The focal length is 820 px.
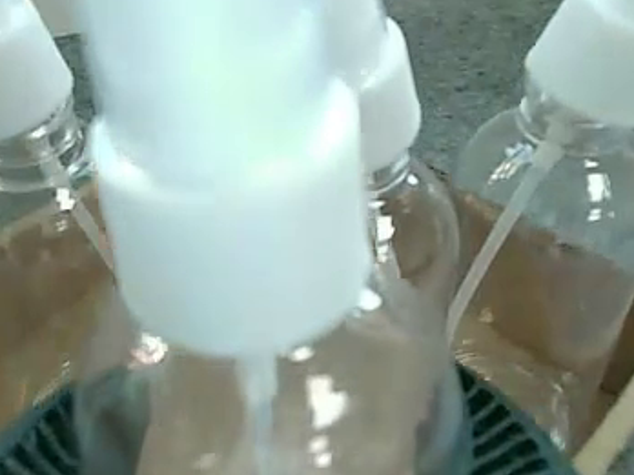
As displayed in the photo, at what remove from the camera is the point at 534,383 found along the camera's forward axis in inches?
8.52

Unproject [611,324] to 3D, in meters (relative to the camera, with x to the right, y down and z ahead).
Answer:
(0.061, 0.018, 0.181)

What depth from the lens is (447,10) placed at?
372 millimetres

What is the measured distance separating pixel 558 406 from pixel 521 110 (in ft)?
0.30

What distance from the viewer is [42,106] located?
13.5 cm

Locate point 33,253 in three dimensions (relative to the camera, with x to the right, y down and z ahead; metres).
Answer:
(-0.055, 0.003, 0.154)

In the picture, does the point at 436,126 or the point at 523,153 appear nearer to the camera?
the point at 523,153

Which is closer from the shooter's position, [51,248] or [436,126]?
[51,248]

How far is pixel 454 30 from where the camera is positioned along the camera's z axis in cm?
35.9

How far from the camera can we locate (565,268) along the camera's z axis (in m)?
0.17

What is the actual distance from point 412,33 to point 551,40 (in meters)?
0.22

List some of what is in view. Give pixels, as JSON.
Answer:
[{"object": "clear bottle", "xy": [252, 457]}]

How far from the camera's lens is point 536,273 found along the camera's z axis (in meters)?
0.17

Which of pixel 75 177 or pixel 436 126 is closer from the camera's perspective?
pixel 75 177

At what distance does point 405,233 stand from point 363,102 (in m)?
0.03

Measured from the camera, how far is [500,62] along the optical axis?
343 mm

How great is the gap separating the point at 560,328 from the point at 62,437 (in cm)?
12.1

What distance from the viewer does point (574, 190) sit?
0.515ft
